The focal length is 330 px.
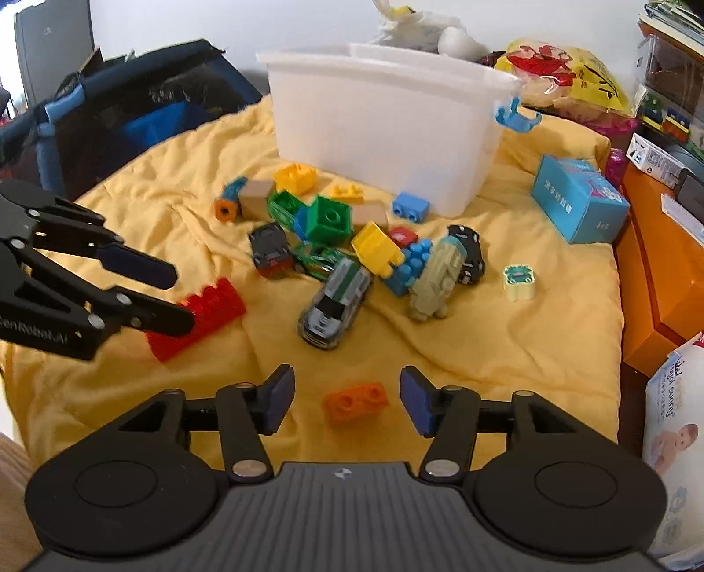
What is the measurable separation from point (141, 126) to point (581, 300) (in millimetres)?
874

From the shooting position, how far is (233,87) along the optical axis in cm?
72.5

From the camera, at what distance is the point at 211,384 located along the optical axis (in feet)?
0.60

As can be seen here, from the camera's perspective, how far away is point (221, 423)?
0.229 feet

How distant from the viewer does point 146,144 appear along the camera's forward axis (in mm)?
600

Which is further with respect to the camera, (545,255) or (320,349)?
(545,255)

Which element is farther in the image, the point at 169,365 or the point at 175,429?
the point at 169,365

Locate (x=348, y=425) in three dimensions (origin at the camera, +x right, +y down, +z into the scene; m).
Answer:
(0.000, 0.071, 0.171)

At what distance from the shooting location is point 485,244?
279 millimetres

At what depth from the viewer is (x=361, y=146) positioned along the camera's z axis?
30.5cm

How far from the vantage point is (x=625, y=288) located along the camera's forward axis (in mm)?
250

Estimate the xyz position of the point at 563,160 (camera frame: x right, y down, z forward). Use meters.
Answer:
(0.264, -0.166, 0.315)

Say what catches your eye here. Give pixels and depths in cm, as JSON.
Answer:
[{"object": "yellow cloth", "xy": [506, 352], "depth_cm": 19.8}, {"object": "small orange plastic brick", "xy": [357, 401], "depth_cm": 16.8}]

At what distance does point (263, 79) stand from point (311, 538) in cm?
123.5

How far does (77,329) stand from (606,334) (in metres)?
0.33

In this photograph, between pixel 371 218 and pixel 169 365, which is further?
pixel 371 218

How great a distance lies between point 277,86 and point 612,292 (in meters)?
0.41

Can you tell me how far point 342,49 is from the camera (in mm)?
371
